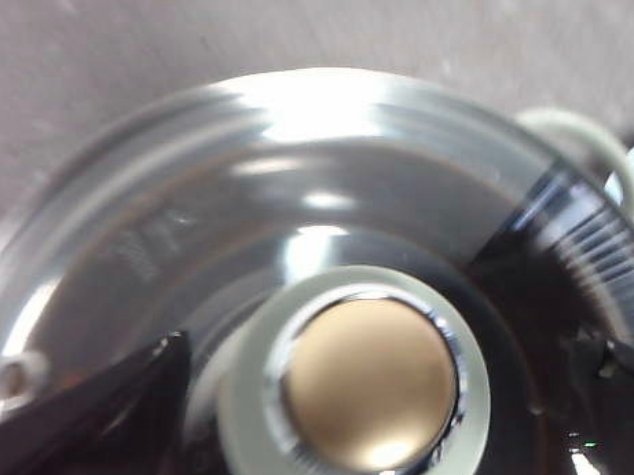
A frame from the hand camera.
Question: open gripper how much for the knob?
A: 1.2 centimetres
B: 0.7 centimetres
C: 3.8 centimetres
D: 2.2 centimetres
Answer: C

